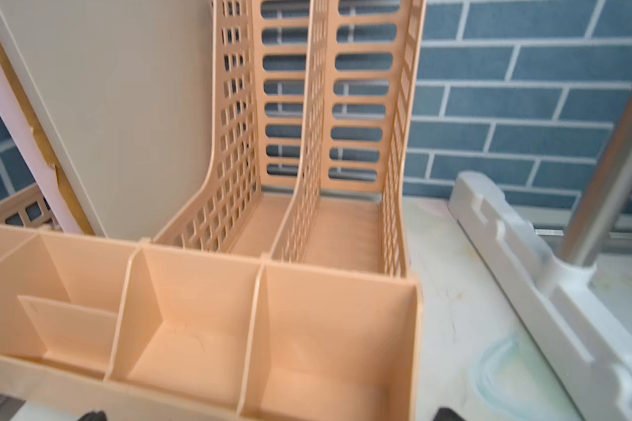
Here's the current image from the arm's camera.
Q1. Lateral shift needed to align the end effector with the orange organizer located at (x=194, y=416) in metres?
A1. Should be 0.038 metres to the left.

Q2. What forward advance puts the fingertips level with the orange organizer located at (x=194, y=416) in metres?
A2. 0.049 metres in the pointing direction.

Q3. Which vertical way does the arm shift, in its camera's picture, to aim straight at the orange organizer located at (x=194, y=416)?
A3. Move down in the image.

